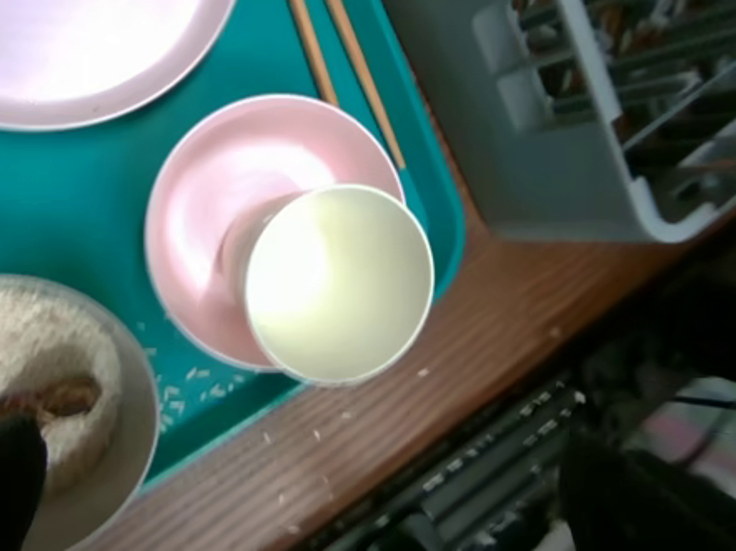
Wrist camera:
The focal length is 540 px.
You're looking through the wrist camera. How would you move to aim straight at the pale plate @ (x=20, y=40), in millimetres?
left by 122 mm / up by 52 mm
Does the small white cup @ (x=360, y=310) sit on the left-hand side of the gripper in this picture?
no
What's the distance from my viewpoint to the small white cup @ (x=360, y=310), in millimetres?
about 239 mm
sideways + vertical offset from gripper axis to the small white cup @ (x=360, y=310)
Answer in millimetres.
right by 25 mm / down by 56 mm
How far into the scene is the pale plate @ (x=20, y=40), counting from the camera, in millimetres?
about 233 mm
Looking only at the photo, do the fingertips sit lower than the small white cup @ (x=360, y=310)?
yes
